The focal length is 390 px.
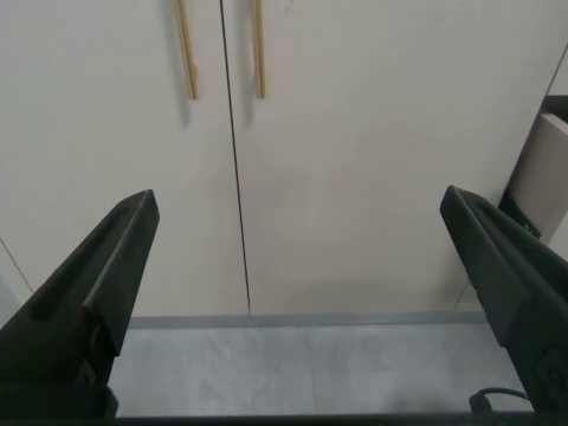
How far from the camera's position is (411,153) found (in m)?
0.53

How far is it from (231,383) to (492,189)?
56.1 cm

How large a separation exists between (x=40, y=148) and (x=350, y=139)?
408 millimetres

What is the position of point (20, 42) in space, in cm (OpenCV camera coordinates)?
(-29.1, -18.9, 41.6)

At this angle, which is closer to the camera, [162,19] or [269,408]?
[162,19]

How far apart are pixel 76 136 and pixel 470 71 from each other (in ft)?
1.63

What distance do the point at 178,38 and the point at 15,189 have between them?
327 millimetres

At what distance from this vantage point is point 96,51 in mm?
427

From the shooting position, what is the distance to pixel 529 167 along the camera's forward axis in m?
0.54

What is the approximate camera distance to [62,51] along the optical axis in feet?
1.39

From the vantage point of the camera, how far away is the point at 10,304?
655 millimetres

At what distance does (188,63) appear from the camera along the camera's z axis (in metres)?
0.42

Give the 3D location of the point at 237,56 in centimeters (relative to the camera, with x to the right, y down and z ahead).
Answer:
(-5.4, -17.9, 44.1)

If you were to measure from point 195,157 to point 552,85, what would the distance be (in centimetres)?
45.9

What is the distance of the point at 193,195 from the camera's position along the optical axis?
555 millimetres

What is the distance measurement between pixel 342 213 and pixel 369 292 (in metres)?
0.20

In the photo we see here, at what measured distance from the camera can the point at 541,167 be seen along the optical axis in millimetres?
506

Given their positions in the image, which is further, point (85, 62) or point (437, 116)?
point (437, 116)

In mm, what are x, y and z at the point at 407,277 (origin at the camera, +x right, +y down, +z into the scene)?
(217, 114, 686)

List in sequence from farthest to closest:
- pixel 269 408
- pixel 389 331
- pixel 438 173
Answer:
1. pixel 389 331
2. pixel 269 408
3. pixel 438 173

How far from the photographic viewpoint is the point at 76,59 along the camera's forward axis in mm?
431

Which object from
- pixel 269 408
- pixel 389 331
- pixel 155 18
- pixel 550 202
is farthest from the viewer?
pixel 389 331

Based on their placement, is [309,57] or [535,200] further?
[535,200]
